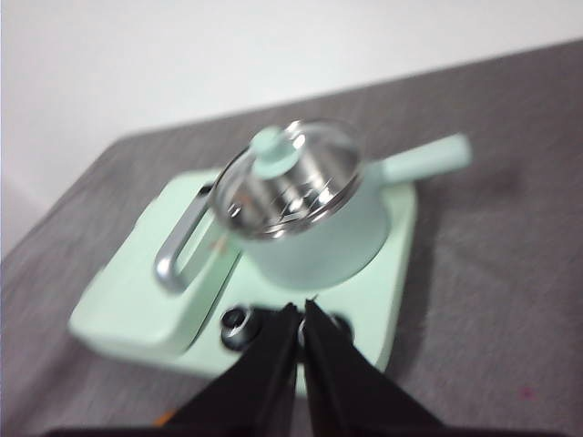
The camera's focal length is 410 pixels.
How far in the gripper's pointing direction does the mint-green small steamer at (319, 232) lie beyond the fingertips? Reply in plain English.

20.9 cm.

For the next grasp on the mint-green small steamer at (319, 232), shift left or shift right? Reply in plain English.

The answer is right.

